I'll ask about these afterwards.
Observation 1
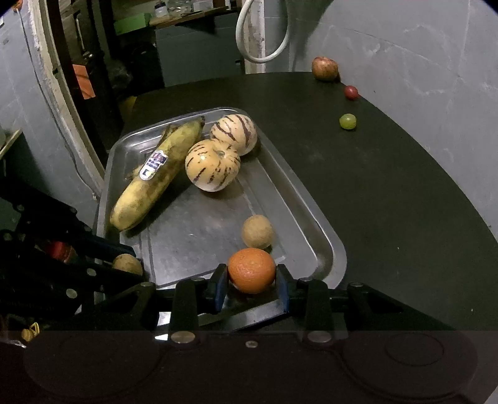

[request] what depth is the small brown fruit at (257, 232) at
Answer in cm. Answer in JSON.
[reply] {"answer_cm": 18}
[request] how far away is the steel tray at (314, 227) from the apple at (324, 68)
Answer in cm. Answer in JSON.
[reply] {"answer_cm": 41}
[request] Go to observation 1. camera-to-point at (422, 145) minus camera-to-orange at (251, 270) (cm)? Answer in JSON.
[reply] {"answer_cm": 16}
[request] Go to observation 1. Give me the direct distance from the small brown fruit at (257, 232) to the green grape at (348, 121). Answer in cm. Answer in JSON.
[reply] {"answer_cm": 23}
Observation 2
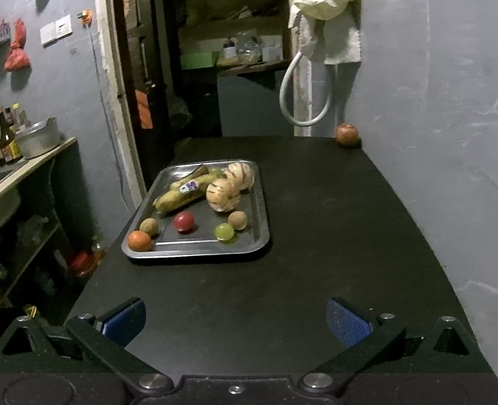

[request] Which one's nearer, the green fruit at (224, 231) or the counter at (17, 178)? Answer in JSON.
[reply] {"answer": "green fruit"}
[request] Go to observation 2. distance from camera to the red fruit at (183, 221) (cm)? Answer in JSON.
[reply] {"answer_cm": 39}
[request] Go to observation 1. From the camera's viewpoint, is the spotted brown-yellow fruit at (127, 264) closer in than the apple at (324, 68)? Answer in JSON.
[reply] {"answer": true}
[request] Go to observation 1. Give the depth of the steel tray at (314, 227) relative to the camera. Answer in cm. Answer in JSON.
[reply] {"answer_cm": 19}
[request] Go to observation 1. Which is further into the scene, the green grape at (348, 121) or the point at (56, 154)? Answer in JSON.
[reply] {"answer": "point at (56, 154)"}
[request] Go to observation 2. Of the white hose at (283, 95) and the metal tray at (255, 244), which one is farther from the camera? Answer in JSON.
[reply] {"answer": "white hose"}
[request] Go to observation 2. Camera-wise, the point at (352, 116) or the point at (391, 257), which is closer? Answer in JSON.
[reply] {"answer": "point at (391, 257)"}
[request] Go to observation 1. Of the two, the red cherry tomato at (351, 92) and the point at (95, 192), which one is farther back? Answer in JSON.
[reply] {"answer": "point at (95, 192)"}
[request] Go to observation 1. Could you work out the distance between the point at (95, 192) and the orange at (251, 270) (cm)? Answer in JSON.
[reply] {"answer_cm": 102}
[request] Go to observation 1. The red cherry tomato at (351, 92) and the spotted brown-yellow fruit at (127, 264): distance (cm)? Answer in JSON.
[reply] {"answer_cm": 45}
